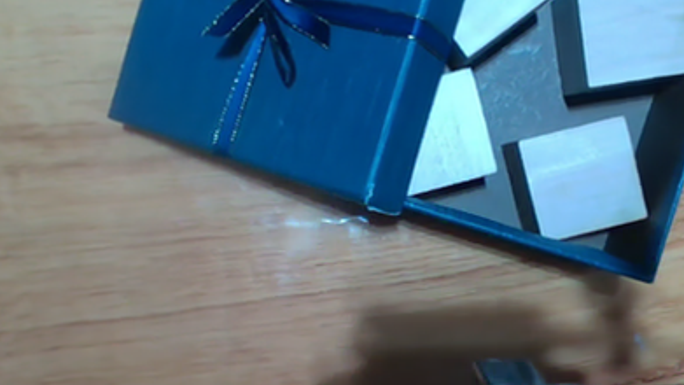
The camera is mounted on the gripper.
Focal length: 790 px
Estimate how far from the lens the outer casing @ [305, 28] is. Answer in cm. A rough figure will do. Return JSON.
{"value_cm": 34}
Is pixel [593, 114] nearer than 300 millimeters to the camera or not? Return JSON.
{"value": false}
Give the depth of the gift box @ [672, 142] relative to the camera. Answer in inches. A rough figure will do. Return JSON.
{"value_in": 14}
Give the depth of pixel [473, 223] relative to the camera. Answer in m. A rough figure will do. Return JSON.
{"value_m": 0.35}
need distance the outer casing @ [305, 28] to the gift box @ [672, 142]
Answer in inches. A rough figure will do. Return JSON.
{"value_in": 7}
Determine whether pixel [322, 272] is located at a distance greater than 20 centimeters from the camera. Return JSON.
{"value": true}
